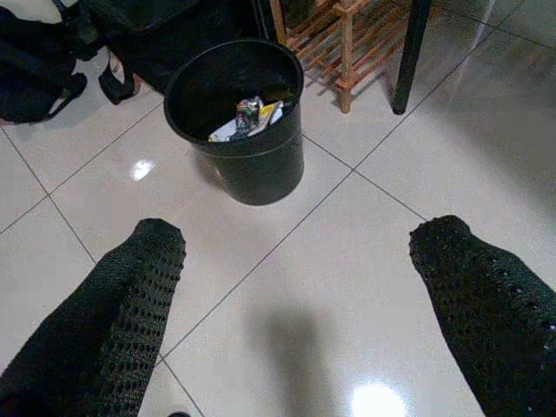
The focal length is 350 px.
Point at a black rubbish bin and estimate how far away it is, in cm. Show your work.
Location: (259, 167)
Edge pixels: (169, 122), (300, 121)
Apparent span = sqrt((300 - 169)**2 + (122 - 121)**2) = 131 px
Physical span ~ 22.8 cm
Depth = focal length * physical span / apparent span = 350 * 22.8 / 131 = 60.9 cm
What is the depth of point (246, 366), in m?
0.656
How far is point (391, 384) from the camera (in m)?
0.602
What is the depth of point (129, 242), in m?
0.082
